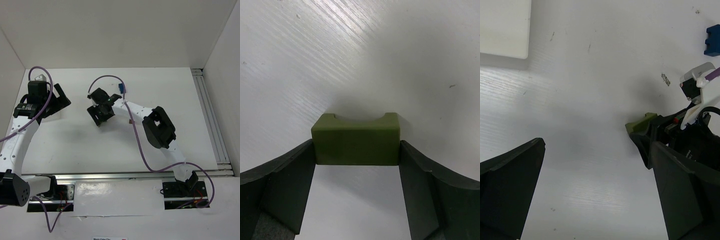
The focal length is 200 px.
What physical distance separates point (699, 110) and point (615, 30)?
21.6 centimetres

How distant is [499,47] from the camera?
296 millimetres

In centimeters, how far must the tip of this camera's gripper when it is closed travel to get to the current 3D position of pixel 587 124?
21.2

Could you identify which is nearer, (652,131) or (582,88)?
(652,131)

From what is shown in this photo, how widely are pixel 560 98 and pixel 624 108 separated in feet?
0.409

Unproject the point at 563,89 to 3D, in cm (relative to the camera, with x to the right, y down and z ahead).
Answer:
(-6.3, -5.3, 33.8)

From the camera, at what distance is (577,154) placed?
359 mm

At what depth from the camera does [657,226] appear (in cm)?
44.9

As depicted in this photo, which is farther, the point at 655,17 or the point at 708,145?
the point at 655,17

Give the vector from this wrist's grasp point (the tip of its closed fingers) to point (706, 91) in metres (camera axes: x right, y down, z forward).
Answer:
(0.126, -0.051, 0.073)

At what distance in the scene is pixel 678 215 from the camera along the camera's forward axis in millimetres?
93

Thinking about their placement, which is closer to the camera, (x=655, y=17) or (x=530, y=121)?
(x=530, y=121)

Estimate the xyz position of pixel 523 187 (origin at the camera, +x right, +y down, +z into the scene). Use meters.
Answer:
(-0.045, 0.040, 0.115)

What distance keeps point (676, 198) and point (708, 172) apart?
0.022 meters

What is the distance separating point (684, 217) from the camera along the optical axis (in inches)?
3.37

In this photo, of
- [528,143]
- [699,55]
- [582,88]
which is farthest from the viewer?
[699,55]

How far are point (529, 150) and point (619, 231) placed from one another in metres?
0.372

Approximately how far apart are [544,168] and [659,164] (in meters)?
0.261

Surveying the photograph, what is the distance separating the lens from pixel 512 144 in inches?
12.55

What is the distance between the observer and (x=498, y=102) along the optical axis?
30.5 cm

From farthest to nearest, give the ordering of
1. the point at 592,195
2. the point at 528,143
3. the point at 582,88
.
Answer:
the point at 592,195
the point at 582,88
the point at 528,143

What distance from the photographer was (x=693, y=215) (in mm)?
77

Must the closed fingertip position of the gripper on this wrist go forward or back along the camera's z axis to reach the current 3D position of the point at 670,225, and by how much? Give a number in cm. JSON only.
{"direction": "back", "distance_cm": 4.5}

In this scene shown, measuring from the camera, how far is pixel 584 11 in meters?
0.336

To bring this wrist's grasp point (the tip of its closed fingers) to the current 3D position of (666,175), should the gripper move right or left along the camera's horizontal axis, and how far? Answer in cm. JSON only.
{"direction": "right", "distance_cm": 4.1}

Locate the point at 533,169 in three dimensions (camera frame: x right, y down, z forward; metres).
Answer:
(-0.044, 0.033, 0.131)
